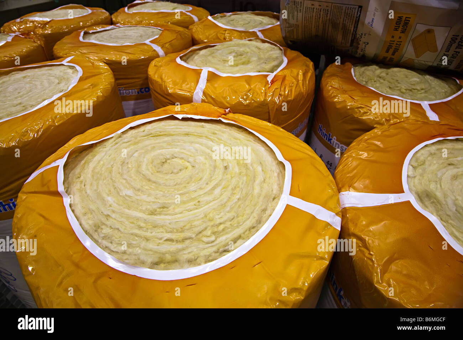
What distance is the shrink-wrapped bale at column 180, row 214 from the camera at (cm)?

47.3 cm

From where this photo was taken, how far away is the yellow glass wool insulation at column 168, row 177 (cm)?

53.0 cm

